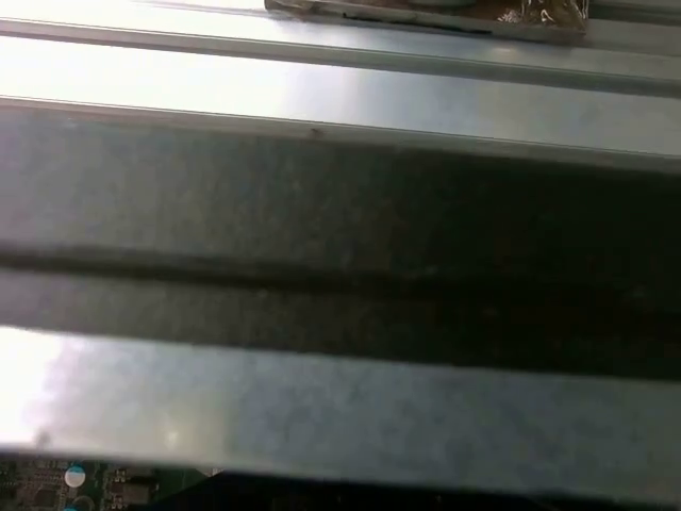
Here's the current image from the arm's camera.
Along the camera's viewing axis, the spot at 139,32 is 21 cm out.
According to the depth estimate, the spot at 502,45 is 21 cm from the camera.
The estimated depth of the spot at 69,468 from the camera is 16 cm.
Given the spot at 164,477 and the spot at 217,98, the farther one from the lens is the spot at 217,98.
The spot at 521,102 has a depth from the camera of 21 cm.
